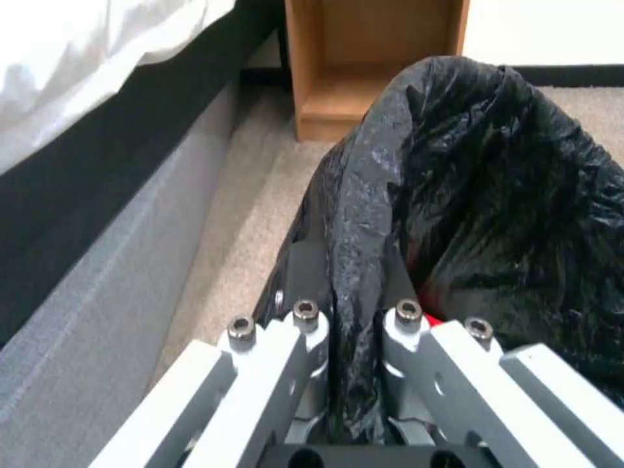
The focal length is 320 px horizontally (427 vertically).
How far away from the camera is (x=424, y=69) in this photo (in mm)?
163

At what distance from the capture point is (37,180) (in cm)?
30.2

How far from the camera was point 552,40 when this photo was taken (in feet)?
2.878

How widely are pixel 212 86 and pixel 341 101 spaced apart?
0.372 metres

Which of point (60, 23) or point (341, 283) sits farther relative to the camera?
point (60, 23)

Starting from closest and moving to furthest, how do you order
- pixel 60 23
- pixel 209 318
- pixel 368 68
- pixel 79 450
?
pixel 60 23, pixel 79 450, pixel 209 318, pixel 368 68

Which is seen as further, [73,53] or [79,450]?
[79,450]

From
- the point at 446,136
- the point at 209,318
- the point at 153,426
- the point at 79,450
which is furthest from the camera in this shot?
the point at 209,318

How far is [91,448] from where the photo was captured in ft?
1.233

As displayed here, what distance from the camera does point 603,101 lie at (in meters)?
0.848

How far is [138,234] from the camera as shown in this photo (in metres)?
0.438

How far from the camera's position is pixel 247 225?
26.87 inches

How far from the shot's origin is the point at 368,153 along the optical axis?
0.131m

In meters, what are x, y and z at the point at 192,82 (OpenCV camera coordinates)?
(-0.206, -0.196, 0.537)

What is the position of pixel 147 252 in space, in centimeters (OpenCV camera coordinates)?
(-24.3, 1.8, 46.0)

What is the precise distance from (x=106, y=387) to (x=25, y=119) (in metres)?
0.252

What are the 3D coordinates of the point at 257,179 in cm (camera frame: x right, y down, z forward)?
(-13.9, -10.5, 78.6)

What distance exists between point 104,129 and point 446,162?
377mm

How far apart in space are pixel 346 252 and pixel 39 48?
295 mm

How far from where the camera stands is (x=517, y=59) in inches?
36.23

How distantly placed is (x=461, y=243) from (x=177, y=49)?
408 millimetres

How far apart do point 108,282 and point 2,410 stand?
0.428ft

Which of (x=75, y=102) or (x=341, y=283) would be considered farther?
(x=75, y=102)
